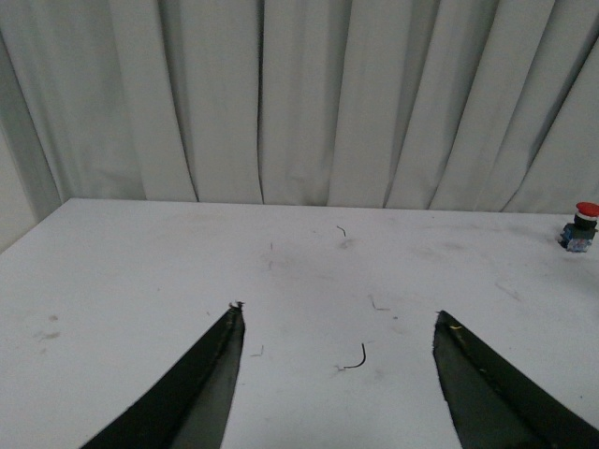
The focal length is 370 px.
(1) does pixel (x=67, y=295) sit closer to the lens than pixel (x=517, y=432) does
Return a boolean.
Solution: false
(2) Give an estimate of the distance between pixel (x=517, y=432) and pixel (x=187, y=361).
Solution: 64 millimeters
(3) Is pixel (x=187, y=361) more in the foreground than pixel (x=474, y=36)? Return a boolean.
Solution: true
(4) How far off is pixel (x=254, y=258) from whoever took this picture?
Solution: 560 millimeters
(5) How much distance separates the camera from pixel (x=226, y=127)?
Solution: 600 millimeters
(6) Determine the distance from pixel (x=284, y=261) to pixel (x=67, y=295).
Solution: 291 millimeters
